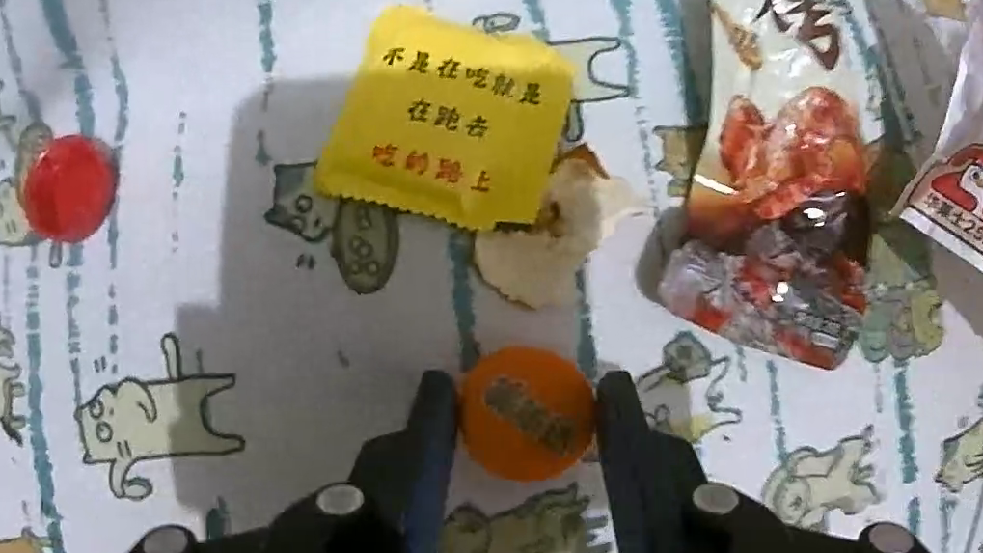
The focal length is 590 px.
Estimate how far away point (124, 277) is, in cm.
13.2
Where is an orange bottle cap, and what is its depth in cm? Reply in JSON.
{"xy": [525, 412], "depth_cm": 12.5}
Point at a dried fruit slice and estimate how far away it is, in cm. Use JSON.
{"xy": [540, 250], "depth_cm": 15.0}
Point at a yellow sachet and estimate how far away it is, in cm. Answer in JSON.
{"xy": [450, 129], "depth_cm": 14.7}
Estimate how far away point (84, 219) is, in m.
0.130
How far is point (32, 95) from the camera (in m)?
0.122
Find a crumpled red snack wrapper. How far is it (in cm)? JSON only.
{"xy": [780, 203], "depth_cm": 15.6}
